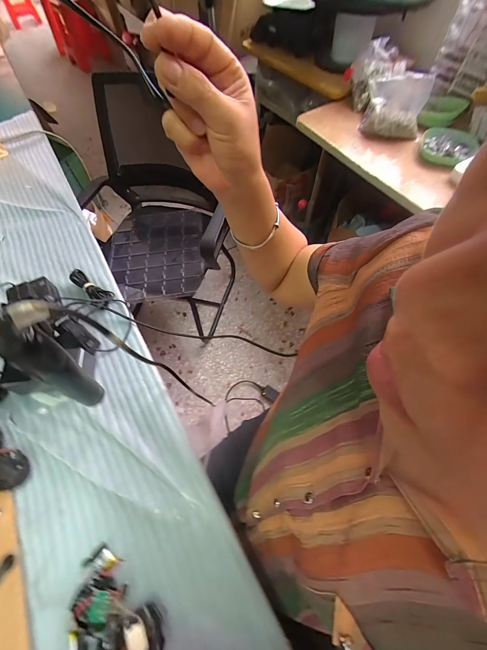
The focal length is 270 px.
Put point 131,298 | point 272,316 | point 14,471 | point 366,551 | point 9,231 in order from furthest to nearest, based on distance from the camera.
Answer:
point 272,316
point 131,298
point 9,231
point 14,471
point 366,551

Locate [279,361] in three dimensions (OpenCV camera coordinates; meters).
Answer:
(0.165, 0.166, 1.258)

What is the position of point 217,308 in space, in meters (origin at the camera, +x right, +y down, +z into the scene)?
(-0.137, -0.085, 1.435)

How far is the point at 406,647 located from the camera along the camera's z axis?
18.3cm

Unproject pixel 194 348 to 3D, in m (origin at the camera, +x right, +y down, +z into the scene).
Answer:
(-0.236, 0.113, 1.319)

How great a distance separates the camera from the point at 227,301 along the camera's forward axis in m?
1.426

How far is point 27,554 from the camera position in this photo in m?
0.372

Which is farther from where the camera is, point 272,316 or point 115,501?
point 272,316

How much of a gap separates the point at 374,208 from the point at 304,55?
22.88 inches

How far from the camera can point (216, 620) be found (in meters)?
0.338

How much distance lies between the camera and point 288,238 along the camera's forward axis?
39.7 cm

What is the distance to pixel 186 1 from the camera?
1.399 metres

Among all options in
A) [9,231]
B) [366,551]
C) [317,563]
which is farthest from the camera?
[9,231]

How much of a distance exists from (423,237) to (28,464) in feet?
1.939

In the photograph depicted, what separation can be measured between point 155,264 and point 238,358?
0.555 m

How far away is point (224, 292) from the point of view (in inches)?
56.77

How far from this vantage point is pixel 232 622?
0.336 meters

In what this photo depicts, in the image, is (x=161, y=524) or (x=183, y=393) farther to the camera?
(x=183, y=393)

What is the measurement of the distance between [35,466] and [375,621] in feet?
1.533

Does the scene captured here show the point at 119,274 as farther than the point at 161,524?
Yes

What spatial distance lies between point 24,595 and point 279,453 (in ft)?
1.251

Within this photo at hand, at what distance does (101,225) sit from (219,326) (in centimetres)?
78.8

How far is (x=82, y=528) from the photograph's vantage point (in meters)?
0.382
